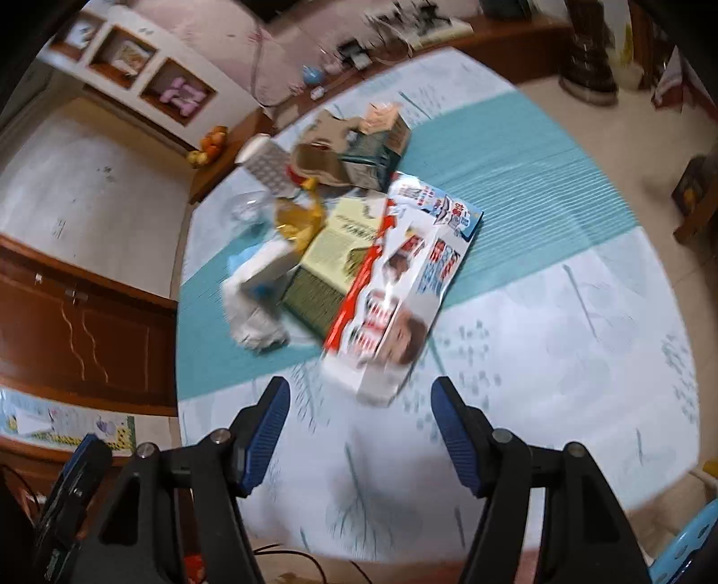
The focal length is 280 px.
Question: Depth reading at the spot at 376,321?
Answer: 189 mm

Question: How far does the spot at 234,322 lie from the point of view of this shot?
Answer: 259 mm

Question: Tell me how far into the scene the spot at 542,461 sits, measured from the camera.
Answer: 62 mm

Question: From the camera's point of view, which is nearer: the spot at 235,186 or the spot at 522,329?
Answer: the spot at 522,329

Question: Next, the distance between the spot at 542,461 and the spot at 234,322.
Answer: 273 mm

